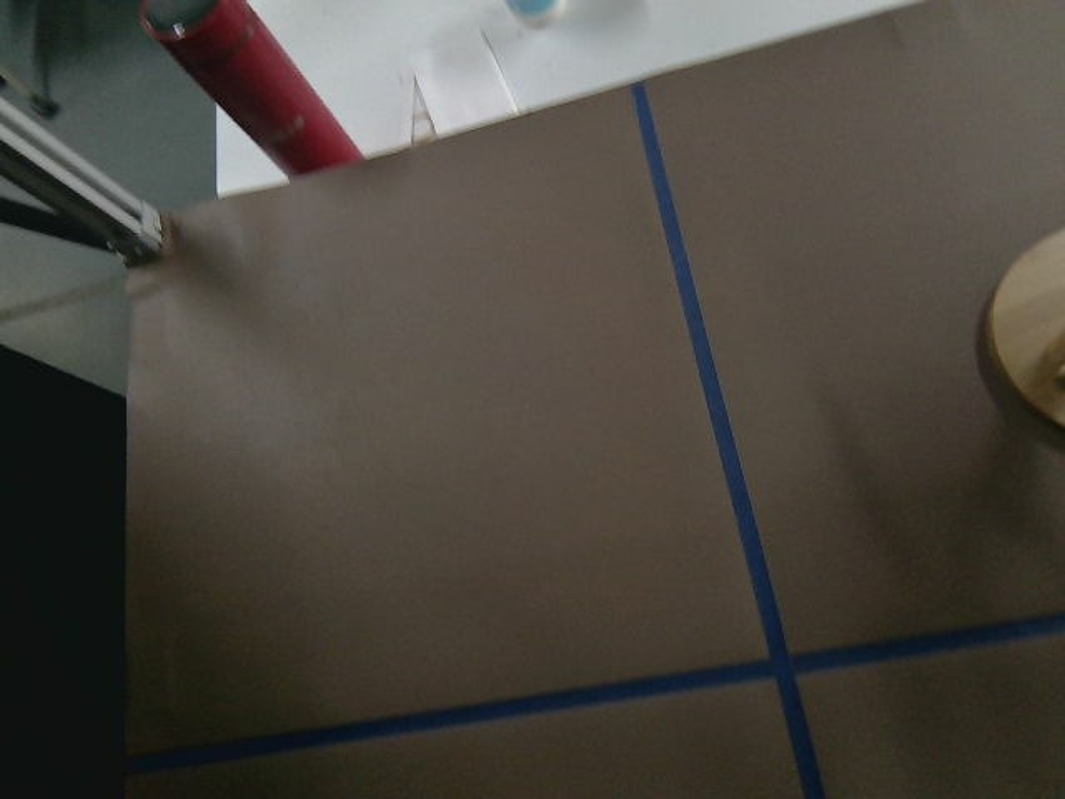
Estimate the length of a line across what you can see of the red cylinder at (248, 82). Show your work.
True size: about 6.3 cm
Edge pixels: (223, 107), (282, 50)
Apparent size = sqrt((282 - 223)^2 + (107 - 50)^2) = 82 px
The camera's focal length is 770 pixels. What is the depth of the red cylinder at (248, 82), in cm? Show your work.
Depth = focal length * true size / apparent size = 770 * 6.3 / 82 = 59.2 cm
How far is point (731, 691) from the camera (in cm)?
40.1
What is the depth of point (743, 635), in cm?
40.8
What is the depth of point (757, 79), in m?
0.505
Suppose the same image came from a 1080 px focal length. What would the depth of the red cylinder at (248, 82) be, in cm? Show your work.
Depth = focal length * true size / apparent size = 1080 * 6.3 / 82 = 83.0 cm
